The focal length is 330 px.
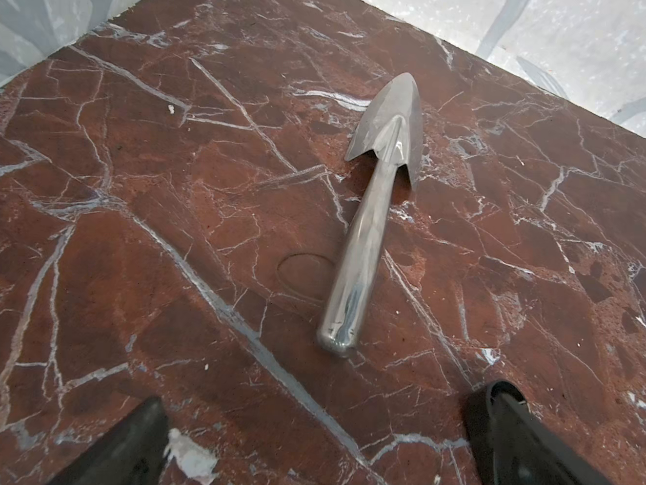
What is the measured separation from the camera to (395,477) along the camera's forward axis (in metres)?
0.173

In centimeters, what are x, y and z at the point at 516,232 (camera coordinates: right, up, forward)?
(16.4, 0.9, 27.6)

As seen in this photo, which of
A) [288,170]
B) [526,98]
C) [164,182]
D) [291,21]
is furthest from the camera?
[526,98]

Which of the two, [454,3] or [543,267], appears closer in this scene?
[543,267]

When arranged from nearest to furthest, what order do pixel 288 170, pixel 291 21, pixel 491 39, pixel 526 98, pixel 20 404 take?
pixel 20 404 → pixel 288 170 → pixel 291 21 → pixel 526 98 → pixel 491 39

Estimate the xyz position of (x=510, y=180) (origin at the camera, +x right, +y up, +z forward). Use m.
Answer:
(0.178, 0.055, 0.307)

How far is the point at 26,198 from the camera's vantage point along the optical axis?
194 mm

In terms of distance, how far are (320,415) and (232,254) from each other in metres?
0.101

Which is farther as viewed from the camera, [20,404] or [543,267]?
[543,267]

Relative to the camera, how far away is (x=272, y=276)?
0.679 feet

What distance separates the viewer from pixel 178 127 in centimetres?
24.4

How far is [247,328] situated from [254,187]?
0.309ft

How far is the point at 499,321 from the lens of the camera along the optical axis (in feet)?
0.759

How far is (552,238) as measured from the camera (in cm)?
28.3

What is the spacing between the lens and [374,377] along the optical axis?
193 mm

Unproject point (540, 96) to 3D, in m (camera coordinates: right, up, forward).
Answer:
(0.271, 0.171, 0.399)

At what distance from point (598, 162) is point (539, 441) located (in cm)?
40.5

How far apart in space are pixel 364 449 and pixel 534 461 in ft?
0.381

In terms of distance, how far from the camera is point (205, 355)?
178 millimetres

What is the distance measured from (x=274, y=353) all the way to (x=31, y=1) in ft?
1.148

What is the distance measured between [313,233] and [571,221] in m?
0.248

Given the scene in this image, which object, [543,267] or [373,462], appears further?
[543,267]

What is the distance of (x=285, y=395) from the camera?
178mm
